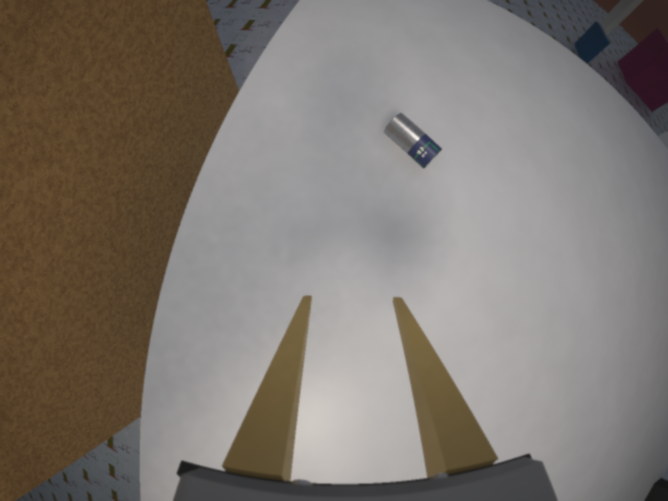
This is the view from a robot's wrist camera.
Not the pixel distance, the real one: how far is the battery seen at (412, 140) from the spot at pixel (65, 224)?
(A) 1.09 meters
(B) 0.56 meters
(B)

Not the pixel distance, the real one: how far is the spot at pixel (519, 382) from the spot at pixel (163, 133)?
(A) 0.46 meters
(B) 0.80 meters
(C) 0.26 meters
(B)

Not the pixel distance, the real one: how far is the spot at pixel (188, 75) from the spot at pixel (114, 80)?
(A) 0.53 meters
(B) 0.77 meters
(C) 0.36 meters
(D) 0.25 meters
(D)

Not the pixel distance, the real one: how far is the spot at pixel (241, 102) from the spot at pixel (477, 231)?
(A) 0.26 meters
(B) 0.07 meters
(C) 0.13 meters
(A)

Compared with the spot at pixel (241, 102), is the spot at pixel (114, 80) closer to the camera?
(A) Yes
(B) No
(B)

